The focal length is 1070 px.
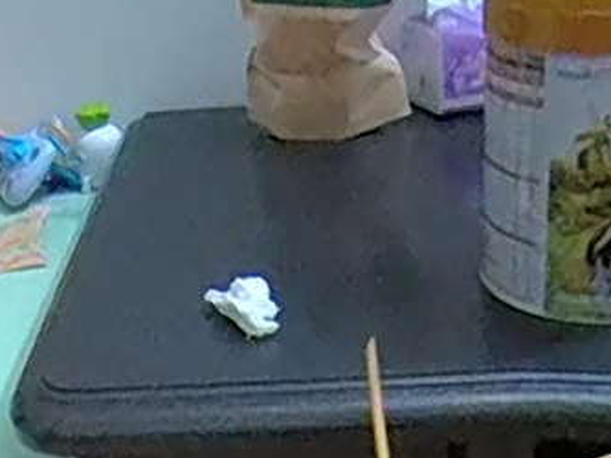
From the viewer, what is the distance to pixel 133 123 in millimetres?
1055

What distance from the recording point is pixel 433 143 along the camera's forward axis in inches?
38.16

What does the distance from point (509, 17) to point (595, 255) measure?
0.141 m

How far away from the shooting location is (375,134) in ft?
3.126

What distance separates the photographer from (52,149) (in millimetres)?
986

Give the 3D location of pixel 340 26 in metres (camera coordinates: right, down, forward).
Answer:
(0.028, -0.166, 0.883)

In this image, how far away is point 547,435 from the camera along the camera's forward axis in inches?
22.61

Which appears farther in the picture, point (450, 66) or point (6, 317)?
point (450, 66)

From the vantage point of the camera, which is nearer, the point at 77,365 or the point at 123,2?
the point at 77,365

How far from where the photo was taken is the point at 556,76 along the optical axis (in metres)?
0.566

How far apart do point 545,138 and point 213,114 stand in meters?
0.471

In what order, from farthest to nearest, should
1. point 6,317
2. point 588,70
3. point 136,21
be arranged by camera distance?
point 136,21 > point 6,317 > point 588,70

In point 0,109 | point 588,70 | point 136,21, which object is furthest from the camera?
point 0,109

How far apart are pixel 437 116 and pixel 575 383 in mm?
430

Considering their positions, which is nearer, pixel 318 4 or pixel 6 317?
pixel 6 317

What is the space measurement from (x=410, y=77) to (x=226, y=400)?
467mm

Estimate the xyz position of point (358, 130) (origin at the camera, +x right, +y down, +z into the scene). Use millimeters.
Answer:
(47, -87, 953)

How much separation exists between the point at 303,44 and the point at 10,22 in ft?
1.226

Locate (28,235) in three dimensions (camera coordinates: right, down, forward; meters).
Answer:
(-0.239, 0.005, 0.906)

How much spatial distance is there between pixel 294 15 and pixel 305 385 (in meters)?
0.416

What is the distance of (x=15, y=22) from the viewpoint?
1.102 meters

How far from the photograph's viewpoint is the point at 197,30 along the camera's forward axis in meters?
0.979

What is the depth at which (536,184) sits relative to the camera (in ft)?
1.964
